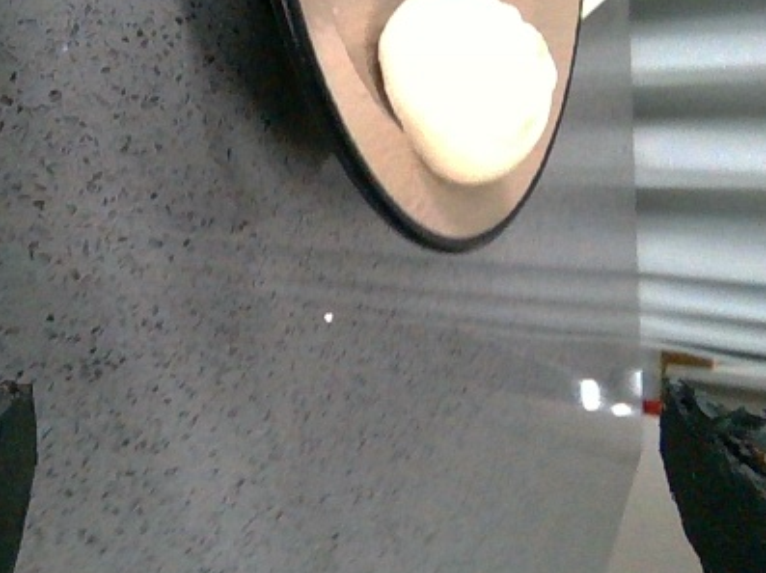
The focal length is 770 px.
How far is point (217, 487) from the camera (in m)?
0.210
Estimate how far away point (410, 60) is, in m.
0.203
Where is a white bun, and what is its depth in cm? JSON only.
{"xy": [467, 81], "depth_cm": 19.8}
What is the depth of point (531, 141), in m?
0.210
